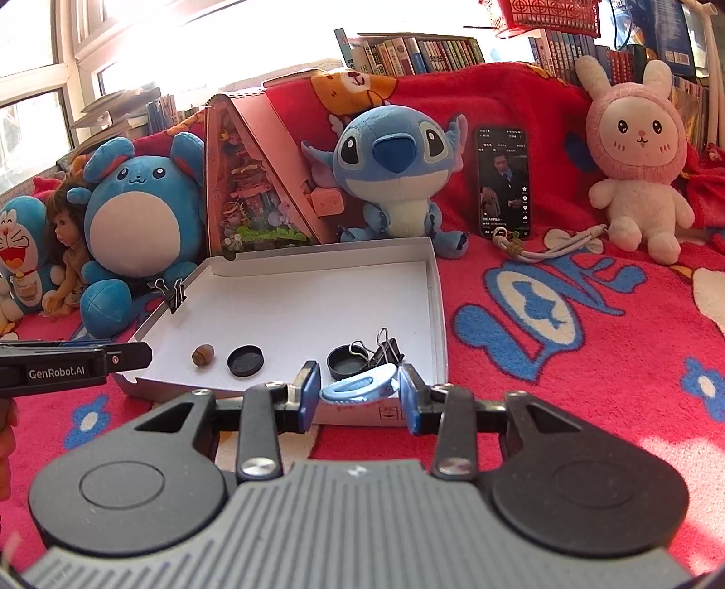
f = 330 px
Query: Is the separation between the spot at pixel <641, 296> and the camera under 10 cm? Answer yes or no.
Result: no
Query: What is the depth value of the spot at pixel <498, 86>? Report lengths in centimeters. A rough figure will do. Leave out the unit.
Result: 39
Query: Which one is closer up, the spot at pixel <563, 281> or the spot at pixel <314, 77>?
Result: spot at pixel <563, 281>
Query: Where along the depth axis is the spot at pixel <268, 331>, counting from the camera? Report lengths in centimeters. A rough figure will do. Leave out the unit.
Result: 33
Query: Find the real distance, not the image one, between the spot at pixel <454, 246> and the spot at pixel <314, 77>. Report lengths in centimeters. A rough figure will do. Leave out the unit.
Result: 32
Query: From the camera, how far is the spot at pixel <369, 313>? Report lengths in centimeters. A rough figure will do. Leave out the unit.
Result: 33
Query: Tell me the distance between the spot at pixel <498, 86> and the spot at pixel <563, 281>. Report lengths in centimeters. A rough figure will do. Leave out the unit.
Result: 29
